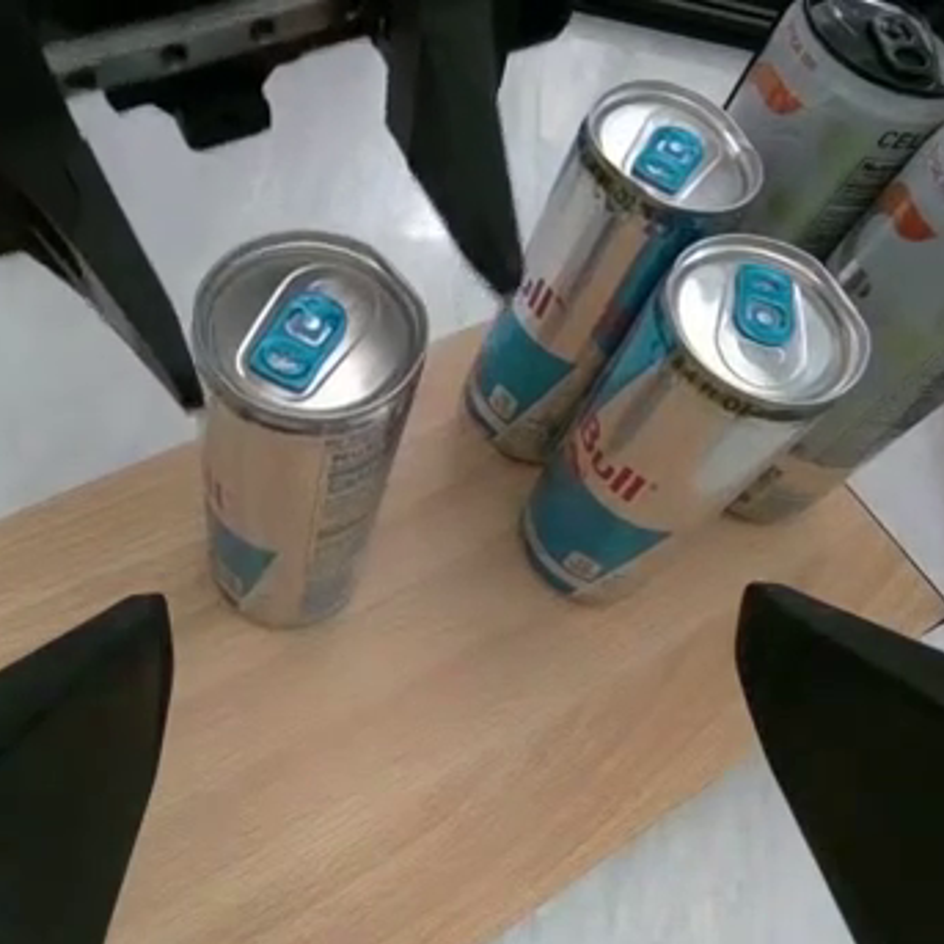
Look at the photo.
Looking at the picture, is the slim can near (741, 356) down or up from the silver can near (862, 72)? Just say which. down
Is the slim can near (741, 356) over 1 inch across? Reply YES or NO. YES.
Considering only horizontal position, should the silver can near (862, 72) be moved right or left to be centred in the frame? left
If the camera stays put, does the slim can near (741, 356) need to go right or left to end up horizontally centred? left
